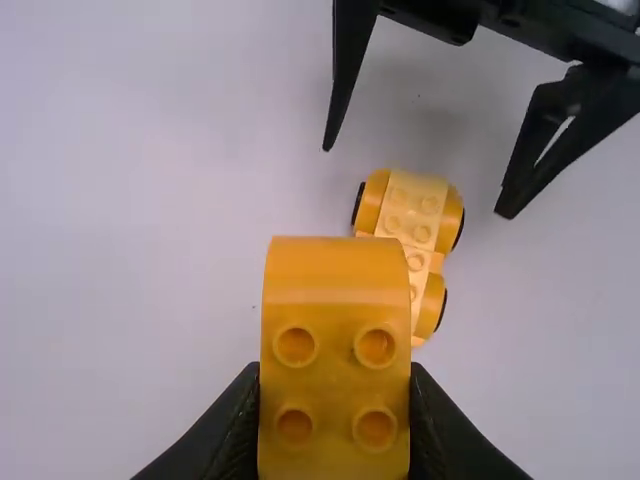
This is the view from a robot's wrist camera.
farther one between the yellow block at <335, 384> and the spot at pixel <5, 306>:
the spot at pixel <5, 306>
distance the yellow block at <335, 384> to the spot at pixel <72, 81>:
0.30m
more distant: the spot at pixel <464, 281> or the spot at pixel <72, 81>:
the spot at pixel <72, 81>
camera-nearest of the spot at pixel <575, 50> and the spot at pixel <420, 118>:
the spot at pixel <575, 50>
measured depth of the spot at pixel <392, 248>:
0.10m
